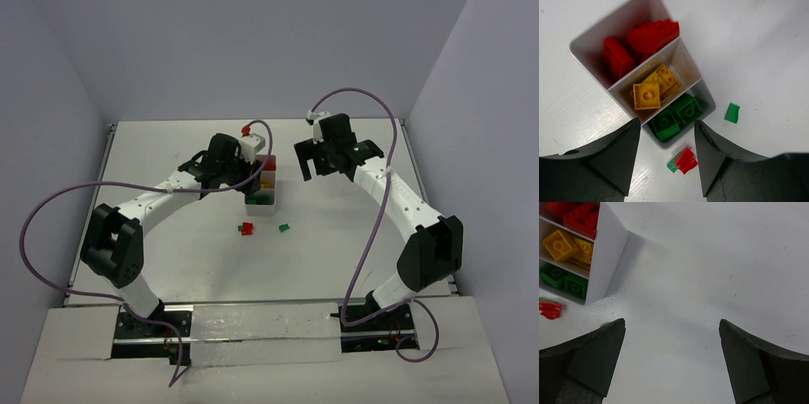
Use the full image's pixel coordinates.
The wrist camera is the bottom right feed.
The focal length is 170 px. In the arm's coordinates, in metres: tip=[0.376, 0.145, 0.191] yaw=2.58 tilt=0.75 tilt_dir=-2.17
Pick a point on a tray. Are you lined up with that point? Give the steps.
Tray: pixel (609, 256)
Where the gripper would land if lowered vertically: (673, 300)
Offset right in the image ~ -0.099 m
Offset up in the image ~ 0.075 m
Image right, in the arm's axes = (cos(yaw), sin(yaw)) = (cos(2.58), sin(2.58)) = (-0.846, 0.533)
Image up, in the arm's axes = (-sin(yaw), cos(yaw)) = (-0.533, -0.846)
Move = offset right * image right + offset up * image up = -0.099 * (-0.846, 0.533) + 0.075 * (-0.533, -0.846) = (0.044, -0.116) m
New position = tip + move = (0.376, 0.145) + (0.044, -0.116) = (0.420, 0.029) m
Length of the move = sqrt(0.044**2 + (-0.116)**2) = 0.124 m
Lined up (within 0.02 m)? 0.124 >= 0.02, so no
